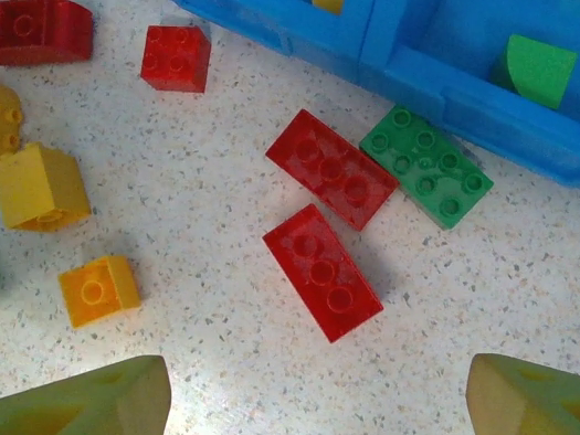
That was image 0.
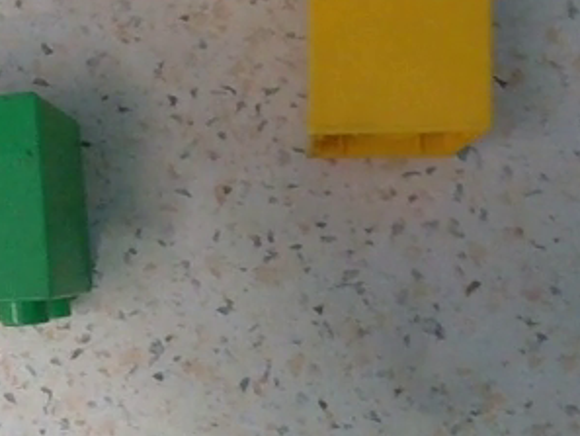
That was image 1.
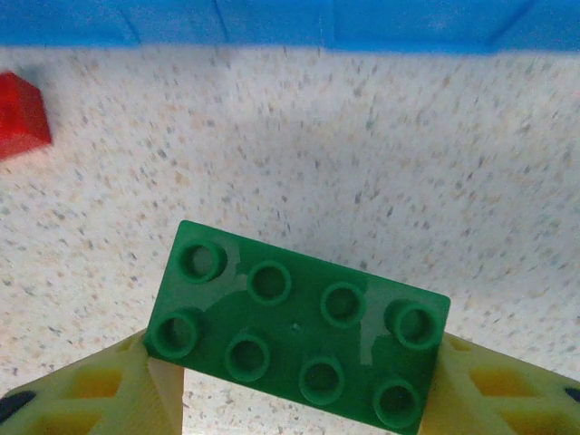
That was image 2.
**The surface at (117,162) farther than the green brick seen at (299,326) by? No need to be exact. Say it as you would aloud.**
Ninety-eight millimetres.

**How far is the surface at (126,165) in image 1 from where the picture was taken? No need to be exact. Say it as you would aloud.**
One hundred sixty-eight millimetres.

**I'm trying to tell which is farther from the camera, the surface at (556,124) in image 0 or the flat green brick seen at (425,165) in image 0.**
The flat green brick seen at (425,165) in image 0.

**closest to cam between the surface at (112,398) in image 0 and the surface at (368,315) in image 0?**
The surface at (112,398) in image 0.

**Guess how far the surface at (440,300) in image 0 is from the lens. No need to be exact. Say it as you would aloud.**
Two hundred twenty-four millimetres.

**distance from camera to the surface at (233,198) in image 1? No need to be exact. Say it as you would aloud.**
One hundred sixty-eight millimetres.

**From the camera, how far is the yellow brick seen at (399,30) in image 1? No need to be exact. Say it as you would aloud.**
One hundred thirty-eight millimetres.

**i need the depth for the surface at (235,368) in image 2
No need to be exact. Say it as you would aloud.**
Seventy-four millimetres.

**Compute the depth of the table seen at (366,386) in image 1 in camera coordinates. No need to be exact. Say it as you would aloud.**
One hundred sixty-six millimetres.

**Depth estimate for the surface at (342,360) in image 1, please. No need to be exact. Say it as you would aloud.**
One hundred sixty-six millimetres.

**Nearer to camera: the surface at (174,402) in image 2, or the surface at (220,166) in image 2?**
The surface at (174,402) in image 2.

